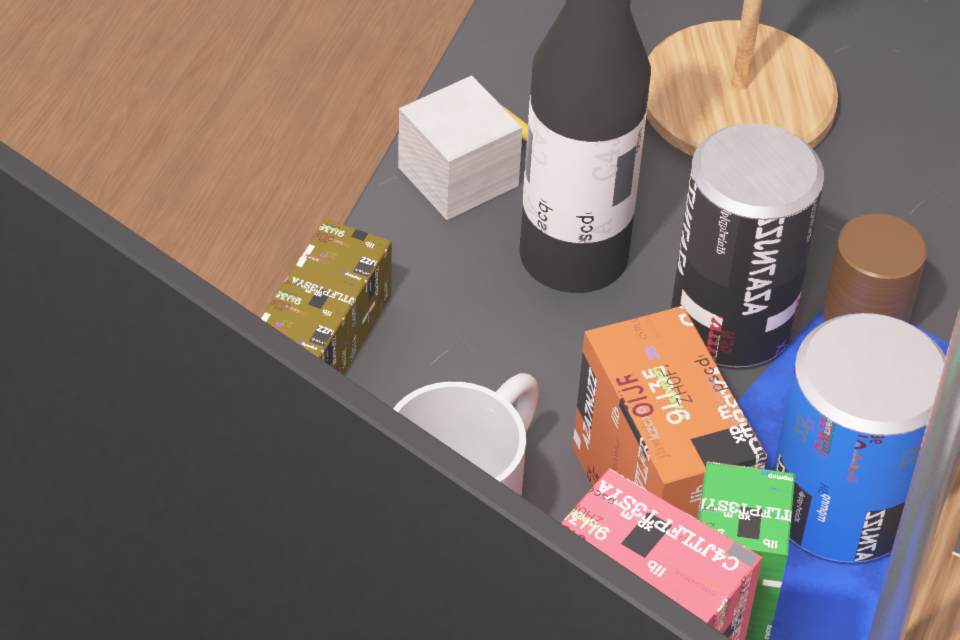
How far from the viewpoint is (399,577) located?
0.70 m

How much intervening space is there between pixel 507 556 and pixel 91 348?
0.17 metres

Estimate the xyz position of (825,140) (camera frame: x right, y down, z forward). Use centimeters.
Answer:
(19.8, -10.3, 140.9)

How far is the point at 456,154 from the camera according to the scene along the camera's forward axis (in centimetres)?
132.3

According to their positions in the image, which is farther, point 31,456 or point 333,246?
point 333,246

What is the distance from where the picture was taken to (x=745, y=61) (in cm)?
139.7

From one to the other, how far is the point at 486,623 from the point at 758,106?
0.77m

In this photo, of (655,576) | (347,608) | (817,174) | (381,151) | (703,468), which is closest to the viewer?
(347,608)

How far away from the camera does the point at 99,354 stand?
29.24 inches

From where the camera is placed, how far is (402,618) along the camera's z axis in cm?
71.2

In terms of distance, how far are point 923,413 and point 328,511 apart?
1.641ft

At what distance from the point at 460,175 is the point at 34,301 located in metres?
0.60

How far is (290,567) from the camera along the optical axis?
0.74 metres

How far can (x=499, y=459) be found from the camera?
1209 mm

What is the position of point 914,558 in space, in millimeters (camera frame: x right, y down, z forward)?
(189, 104, 1072)

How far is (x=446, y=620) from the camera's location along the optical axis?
0.69m

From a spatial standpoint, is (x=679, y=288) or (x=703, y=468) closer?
(x=703, y=468)
